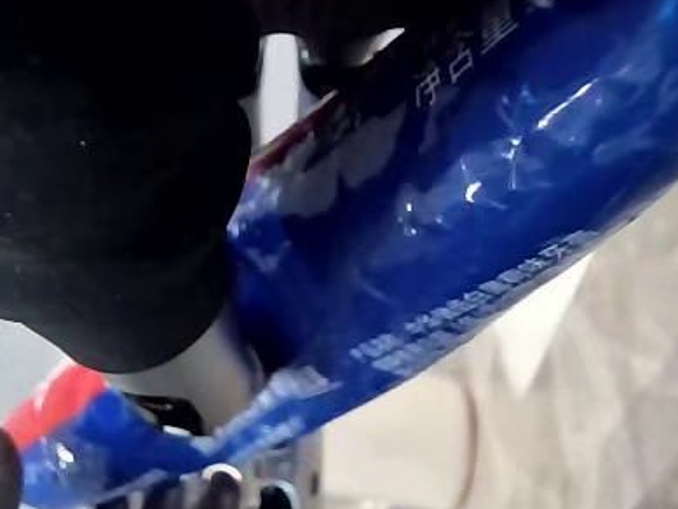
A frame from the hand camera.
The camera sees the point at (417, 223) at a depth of 3.2 inches.
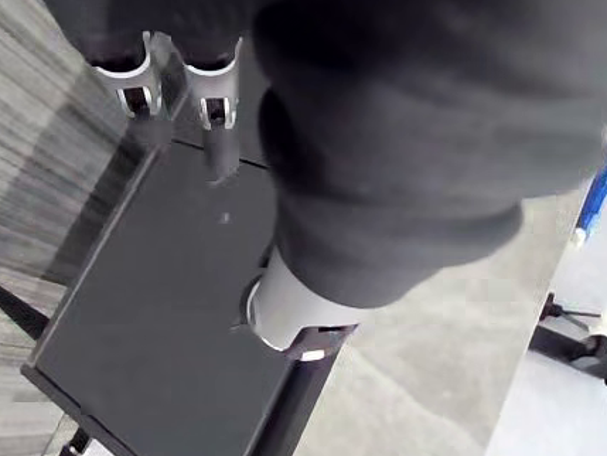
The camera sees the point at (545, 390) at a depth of 30.3 inches.
